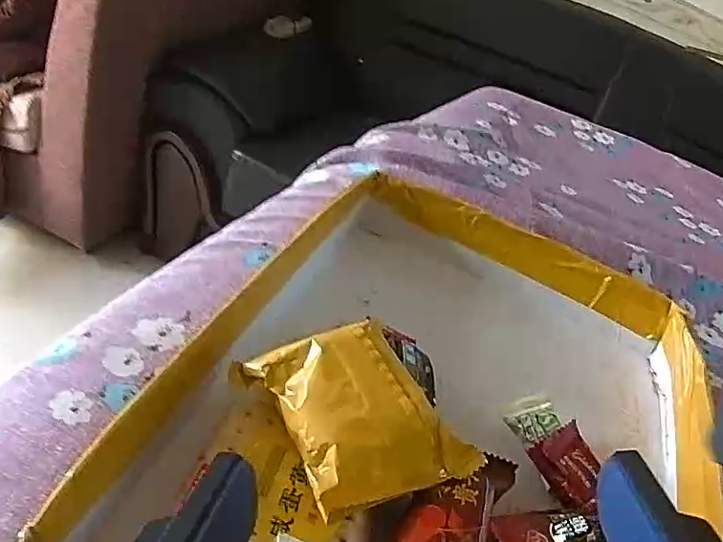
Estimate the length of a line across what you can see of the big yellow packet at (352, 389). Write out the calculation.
Physical span: about 6.8 cm
Endpoints: (324, 331), (403, 495)
Apparent span = sqrt((403 - 324)^2 + (495 - 331)^2) = 182 px
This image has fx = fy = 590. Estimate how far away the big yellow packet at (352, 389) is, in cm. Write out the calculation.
Distance from the camera = focal length * physical span / apparent span = 590 * 6.8 / 182 = 22.0 cm
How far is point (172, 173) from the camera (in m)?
1.319
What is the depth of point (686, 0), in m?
1.483
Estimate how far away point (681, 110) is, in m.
1.446
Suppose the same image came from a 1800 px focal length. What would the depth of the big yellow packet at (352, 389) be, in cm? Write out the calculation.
Distance from the camera = focal length * physical span / apparent span = 1800 * 6.8 / 182 = 67.3 cm
